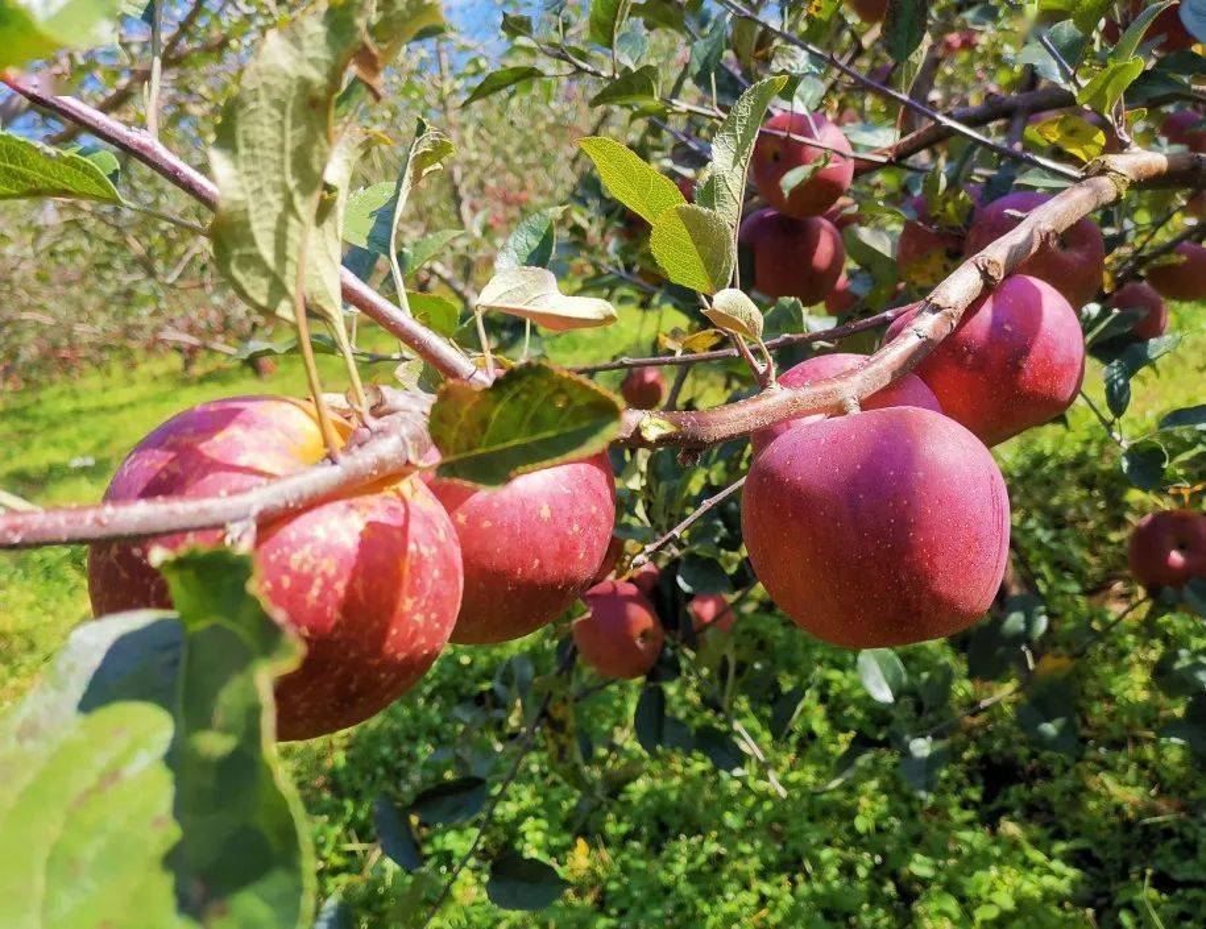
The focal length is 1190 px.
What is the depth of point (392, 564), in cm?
29.5
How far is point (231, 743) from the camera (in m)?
0.210
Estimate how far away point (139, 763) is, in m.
0.219
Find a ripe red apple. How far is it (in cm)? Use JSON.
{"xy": [302, 558], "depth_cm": 28.4}
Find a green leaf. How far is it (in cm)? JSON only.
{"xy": [521, 423], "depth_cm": 28.3}
